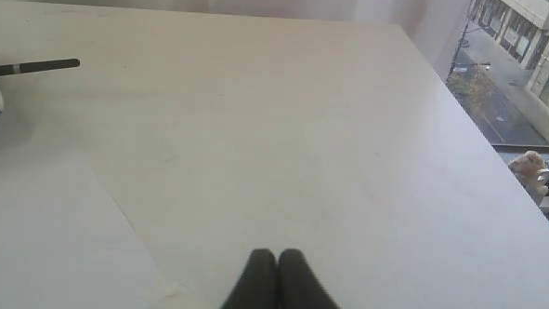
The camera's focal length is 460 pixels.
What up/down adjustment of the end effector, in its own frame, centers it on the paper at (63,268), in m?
down 0.094 m

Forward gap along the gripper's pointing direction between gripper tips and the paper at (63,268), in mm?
155 mm

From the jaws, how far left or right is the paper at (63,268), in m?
left 0.131 m

